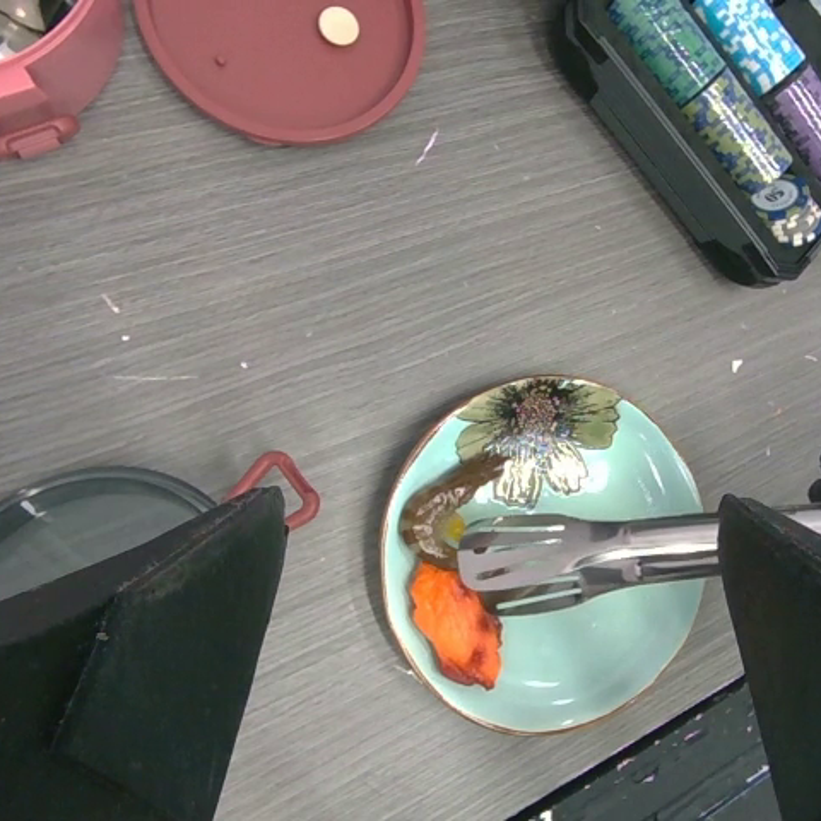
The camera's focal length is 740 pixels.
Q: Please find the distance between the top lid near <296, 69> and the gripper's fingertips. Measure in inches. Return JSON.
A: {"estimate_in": 13.0}
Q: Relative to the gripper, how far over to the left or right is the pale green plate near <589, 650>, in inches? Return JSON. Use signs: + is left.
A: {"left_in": -1.9}
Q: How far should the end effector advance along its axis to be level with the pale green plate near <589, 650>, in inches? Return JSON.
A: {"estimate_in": 3.5}
